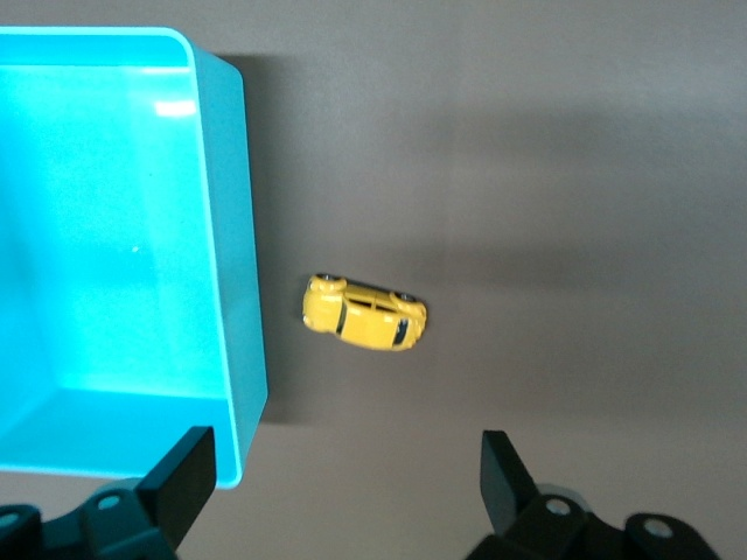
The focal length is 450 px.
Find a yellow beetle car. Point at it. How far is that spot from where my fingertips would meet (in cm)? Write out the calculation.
Where the fingertips would meet: pixel (348, 455), depth: about 16.4 cm
Yellow beetle car: pixel (367, 315), depth: about 37.4 cm
Ahead = object depth - fingertip depth = 37.4 - 16.4 = 21.0 cm
Right of the fingertips: about 0.2 cm
Down from the fingertips: about -3.7 cm
Straight-line distance = sqrt(ahead^2 + right^2 + down^2) = sqrt(21.0^2 + 0.2^2 + (-3.7)^2) = 21.3 cm
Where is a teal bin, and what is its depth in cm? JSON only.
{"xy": [131, 326], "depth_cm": 43.6}
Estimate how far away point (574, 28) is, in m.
0.316
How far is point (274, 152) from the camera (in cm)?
36.3
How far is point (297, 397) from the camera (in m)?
0.449
